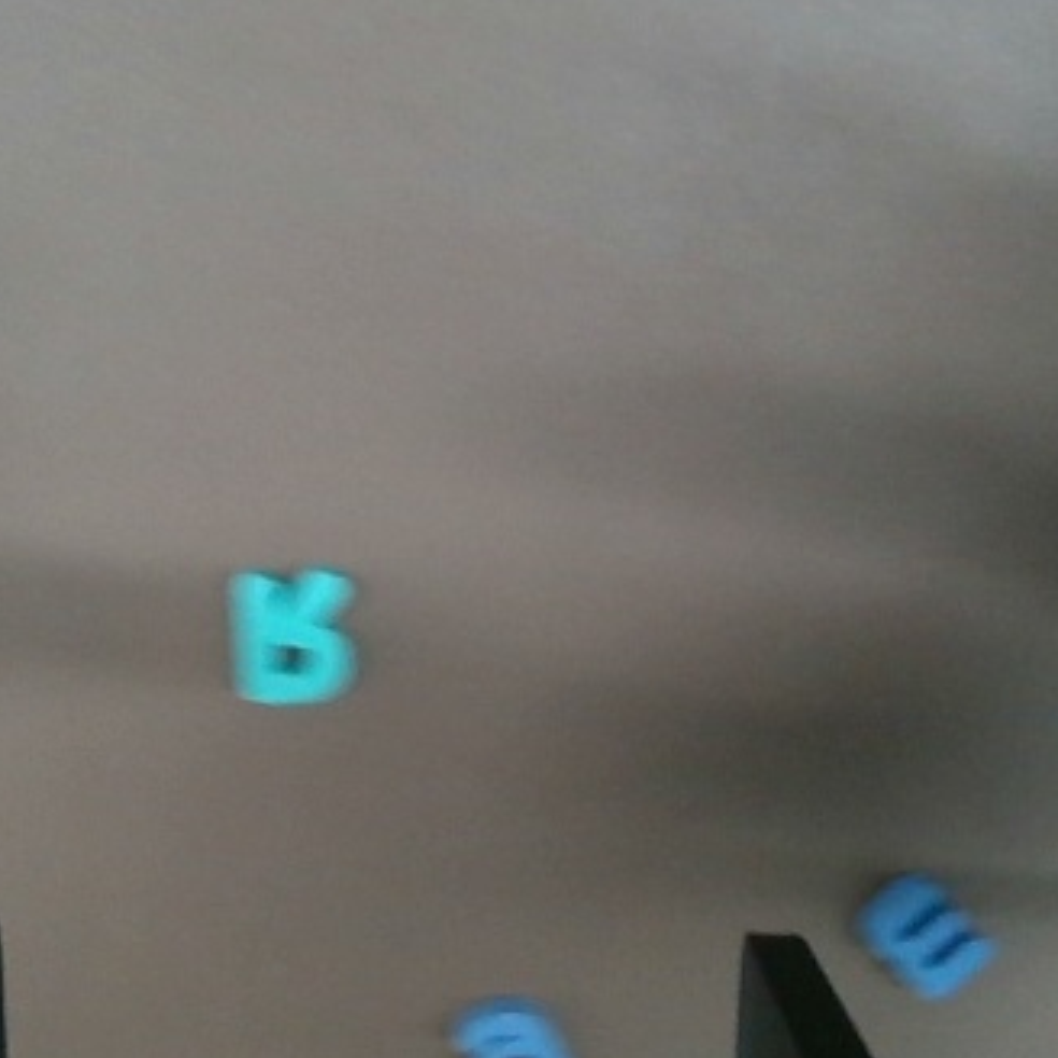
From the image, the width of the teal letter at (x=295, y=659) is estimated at 28 millimeters.
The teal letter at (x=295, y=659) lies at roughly 321 millimeters from the camera.
